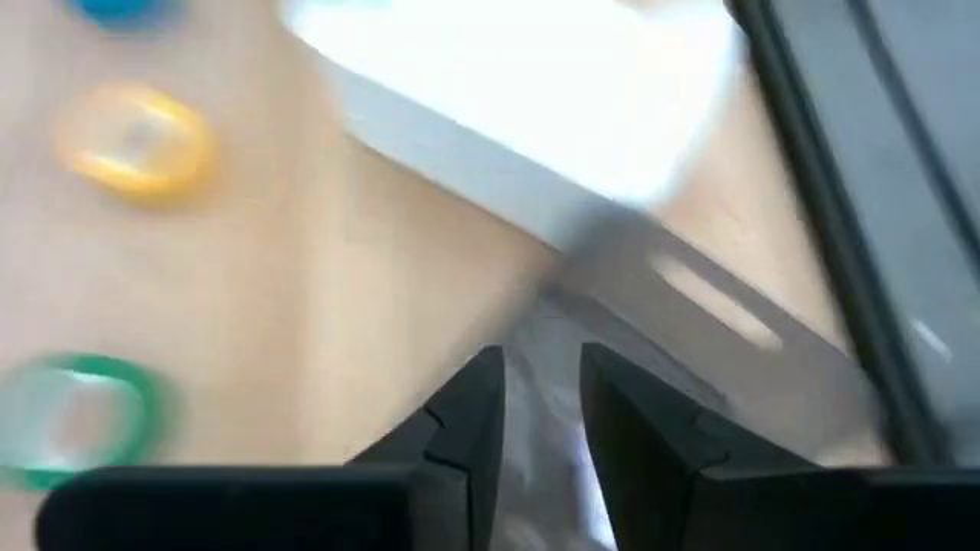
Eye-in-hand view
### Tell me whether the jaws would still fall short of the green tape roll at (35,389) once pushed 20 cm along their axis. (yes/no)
no

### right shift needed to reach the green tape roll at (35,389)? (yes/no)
no

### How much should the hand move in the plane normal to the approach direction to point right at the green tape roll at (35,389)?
left by 21.8 cm, down by 7.0 cm

